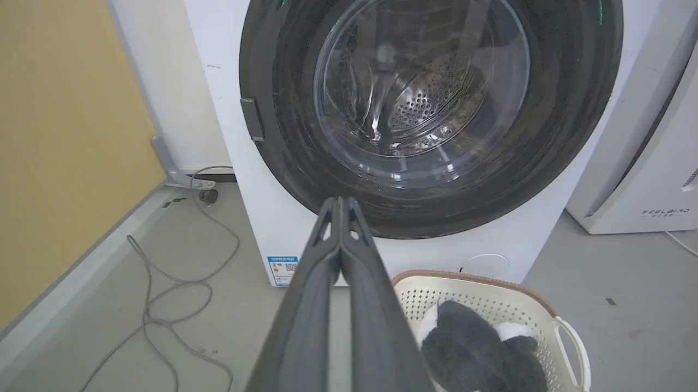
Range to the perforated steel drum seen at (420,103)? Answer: 43.4 cm
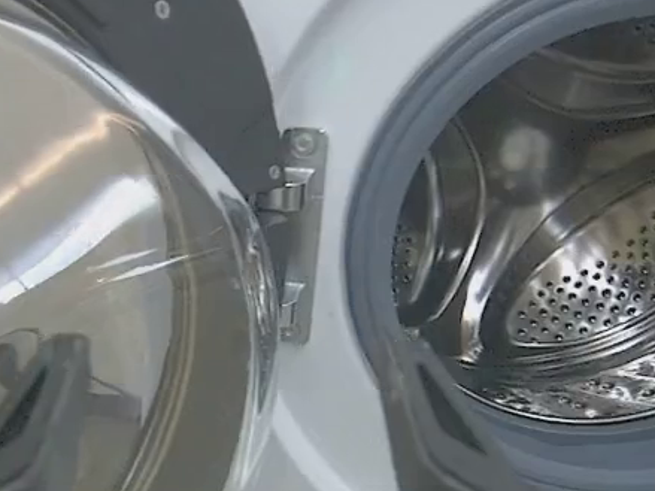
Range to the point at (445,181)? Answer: 81.1 cm
